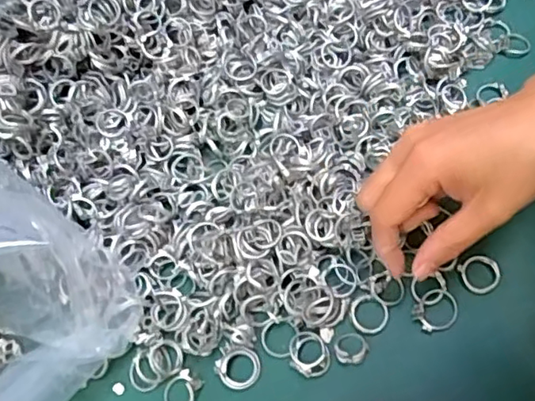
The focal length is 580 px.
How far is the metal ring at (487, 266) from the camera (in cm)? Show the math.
Edges: (456, 270), (500, 270)
Real size ≈ 2.6 cm
Size in the image = 500 - 456 = 44 px
Depth = focal length * real size / size in the image = 580 * 2.6 / 44 = 34.3 cm
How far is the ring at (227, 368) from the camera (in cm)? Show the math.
Edges: (215, 368), (261, 368)
Real size ≈ 2.6 cm
Size in the image = 261 - 215 = 46 px
Depth = focal length * real size / size in the image = 580 * 2.6 / 46 = 32.8 cm
